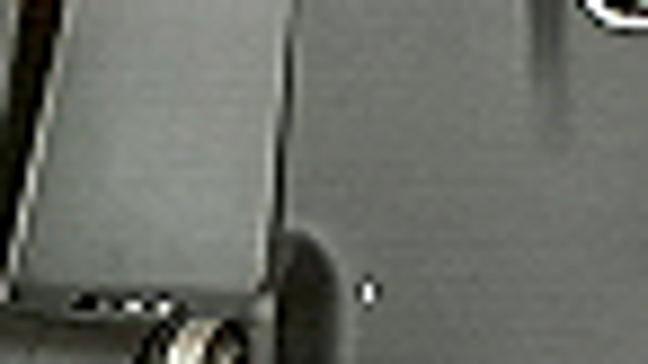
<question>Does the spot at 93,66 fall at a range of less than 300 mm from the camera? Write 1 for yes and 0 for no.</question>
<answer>0</answer>
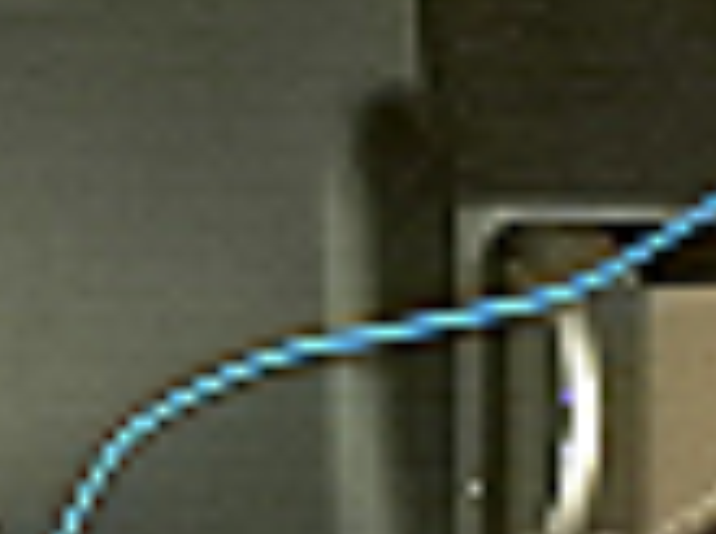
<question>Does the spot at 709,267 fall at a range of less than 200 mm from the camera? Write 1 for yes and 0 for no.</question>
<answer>0</answer>
